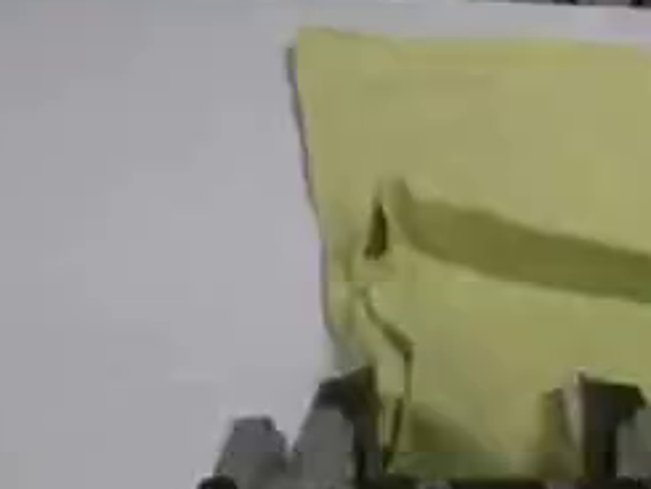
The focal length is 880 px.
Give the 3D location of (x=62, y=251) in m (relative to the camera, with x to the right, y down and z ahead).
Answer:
(-0.080, 0.002, 0.283)

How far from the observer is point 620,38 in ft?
1.60

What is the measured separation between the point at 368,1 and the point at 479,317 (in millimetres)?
308

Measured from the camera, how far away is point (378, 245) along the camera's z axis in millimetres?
290

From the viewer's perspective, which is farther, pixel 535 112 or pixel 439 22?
pixel 439 22

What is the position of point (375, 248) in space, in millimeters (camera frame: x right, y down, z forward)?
(17, 1, 289)

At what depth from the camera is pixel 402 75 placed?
16.11 inches

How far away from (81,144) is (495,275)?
0.17 meters

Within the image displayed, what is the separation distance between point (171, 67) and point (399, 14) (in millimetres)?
153

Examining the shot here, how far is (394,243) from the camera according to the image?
28.8cm

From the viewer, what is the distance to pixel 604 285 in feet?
0.91

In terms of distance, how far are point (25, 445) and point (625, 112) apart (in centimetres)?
28.9

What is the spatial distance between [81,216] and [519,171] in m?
0.16

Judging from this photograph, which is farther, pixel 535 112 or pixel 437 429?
pixel 535 112

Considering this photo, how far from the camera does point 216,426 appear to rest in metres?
0.22

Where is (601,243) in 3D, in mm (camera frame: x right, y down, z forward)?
(92, 0, 283)

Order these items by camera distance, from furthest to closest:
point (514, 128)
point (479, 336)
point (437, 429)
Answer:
1. point (514, 128)
2. point (479, 336)
3. point (437, 429)

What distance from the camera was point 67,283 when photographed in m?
0.27

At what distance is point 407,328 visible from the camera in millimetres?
251

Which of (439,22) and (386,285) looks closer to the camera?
(386,285)

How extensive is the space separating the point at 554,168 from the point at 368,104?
0.09m

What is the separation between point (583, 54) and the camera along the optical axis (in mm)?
448

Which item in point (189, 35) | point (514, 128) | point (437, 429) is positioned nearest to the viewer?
point (437, 429)
